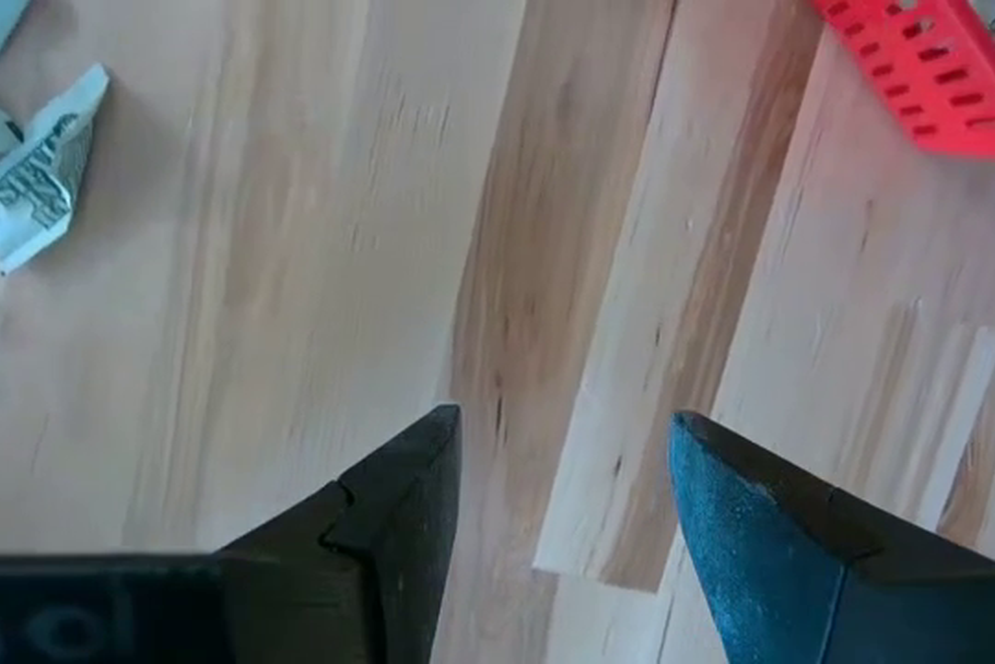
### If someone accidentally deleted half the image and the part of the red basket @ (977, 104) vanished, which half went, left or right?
right

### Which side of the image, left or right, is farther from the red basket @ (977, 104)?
left

